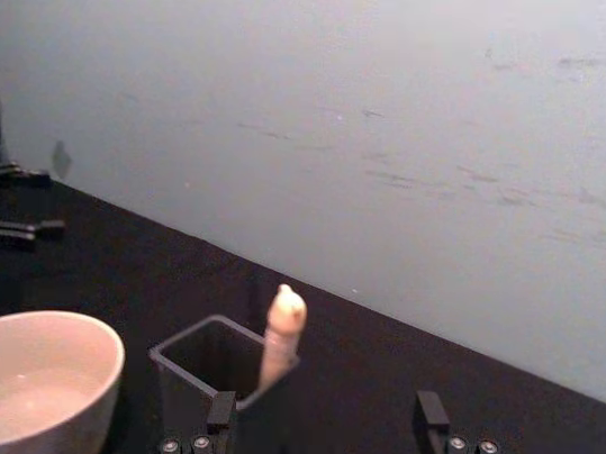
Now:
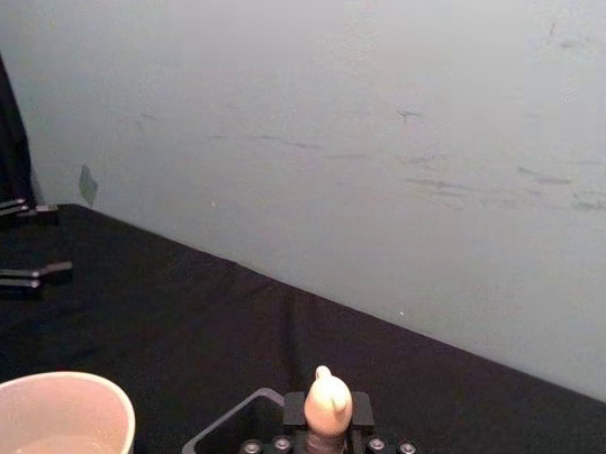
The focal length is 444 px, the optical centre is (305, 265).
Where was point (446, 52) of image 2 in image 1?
[404, 64]
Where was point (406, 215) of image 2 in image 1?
[363, 202]
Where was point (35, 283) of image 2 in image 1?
[30, 236]
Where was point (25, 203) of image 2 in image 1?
[17, 166]
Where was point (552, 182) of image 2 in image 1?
[483, 180]
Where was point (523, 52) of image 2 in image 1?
[465, 70]
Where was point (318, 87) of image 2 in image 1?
[293, 84]
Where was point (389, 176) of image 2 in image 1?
[351, 168]
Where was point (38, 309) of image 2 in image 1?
[15, 270]
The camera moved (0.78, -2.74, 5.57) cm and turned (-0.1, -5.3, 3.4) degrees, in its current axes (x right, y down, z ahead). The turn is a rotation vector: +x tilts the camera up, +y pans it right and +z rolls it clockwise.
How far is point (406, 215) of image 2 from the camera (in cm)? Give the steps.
Same point in image 1: (363, 202)
Lens distortion: small
With the camera's turn undone = (363, 202) rotated by (0.1, 5.3, -3.4) degrees = (401, 196)
Parallax in y = 196 - 215 = -19 px
Pixels from centre = 196 - 265 = -69 px
Depth = (focal length * move down - pixels from centre * move ahead) / parallax = (444 * (-2.74) - (-69) * 5.57) / (-19) = (-1216.56 - (-384.33)) / (-19) = -832.23 / (-19) = 43.8 cm
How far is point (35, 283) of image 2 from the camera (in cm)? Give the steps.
Same point in image 1: (30, 236)
Lens distortion: small
With the camera's turn undone = (30, 236) rotated by (0.1, 5.3, -3.4) degrees = (83, 251)
Parallax in x = 83 - 35 = 48 px
Pixels from centre = 83 - 305 = -222 px
Depth = (focal length * move right - pixels from centre * move ahead) / parallax = (444 * 0.78 - (-222) * 5.57) / 48 = (346.32 - (-1236.54)) / 48 = 1582.86 / 48 = 33.0 cm
